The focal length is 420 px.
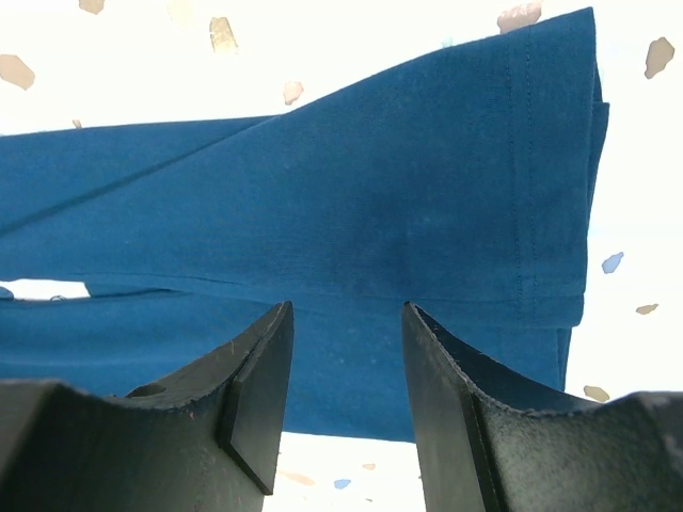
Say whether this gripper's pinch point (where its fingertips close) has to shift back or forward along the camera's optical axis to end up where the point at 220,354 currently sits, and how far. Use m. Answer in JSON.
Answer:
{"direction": "back", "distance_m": 0.053}

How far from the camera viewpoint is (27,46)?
0.193m

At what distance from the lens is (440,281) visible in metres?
0.185

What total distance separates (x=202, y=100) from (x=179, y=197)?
4.6 cm

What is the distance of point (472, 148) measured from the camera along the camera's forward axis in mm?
156

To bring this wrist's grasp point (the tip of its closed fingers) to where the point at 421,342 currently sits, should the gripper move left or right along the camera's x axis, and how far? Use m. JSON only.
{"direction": "right", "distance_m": 0.020}

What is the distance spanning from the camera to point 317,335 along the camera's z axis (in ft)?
0.732

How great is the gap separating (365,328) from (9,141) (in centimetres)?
20.3

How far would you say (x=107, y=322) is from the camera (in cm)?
25.6

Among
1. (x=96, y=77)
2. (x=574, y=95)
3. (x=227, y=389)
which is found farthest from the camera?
(x=96, y=77)

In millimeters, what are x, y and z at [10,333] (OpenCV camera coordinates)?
(-230, 48, 281)

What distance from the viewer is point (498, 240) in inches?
6.69

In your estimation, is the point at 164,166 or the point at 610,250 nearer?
the point at 610,250

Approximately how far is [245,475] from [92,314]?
0.723 ft

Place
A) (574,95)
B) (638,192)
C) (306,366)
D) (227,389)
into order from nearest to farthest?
(227,389) → (574,95) → (638,192) → (306,366)

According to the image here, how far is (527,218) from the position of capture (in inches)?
6.38

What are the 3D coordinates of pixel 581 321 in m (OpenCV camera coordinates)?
(0.106, 0.027, 0.192)

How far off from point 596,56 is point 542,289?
0.087m

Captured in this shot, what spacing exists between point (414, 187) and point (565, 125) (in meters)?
0.057

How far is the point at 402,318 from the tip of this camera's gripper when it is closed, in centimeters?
2.2

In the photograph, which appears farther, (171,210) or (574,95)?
(171,210)

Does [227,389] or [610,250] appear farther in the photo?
[610,250]

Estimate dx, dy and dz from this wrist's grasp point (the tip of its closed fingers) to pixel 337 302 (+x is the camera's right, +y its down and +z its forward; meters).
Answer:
(-0.005, 0.001, 0.053)

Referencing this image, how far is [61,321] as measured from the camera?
0.266m

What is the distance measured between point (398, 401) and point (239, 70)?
18.2 centimetres

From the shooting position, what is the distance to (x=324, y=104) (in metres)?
0.166

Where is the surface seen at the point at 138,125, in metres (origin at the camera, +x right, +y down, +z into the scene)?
(-0.099, -0.064, 0.195)
